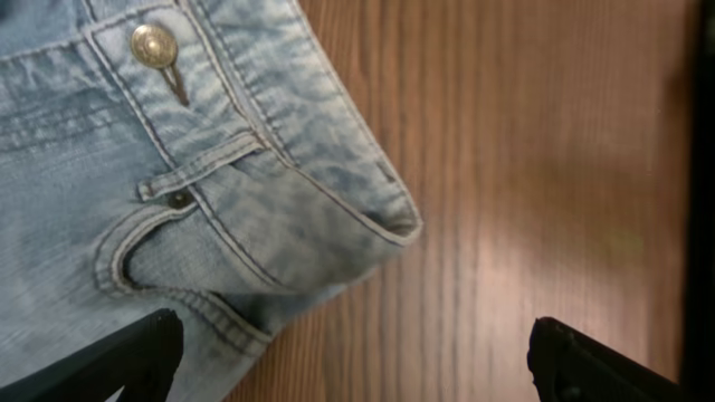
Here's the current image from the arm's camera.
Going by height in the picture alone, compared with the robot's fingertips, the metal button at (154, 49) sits higher.
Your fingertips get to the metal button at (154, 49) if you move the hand 9 cm left, 6 cm up and 10 cm forward.
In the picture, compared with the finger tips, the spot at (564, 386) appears lower.
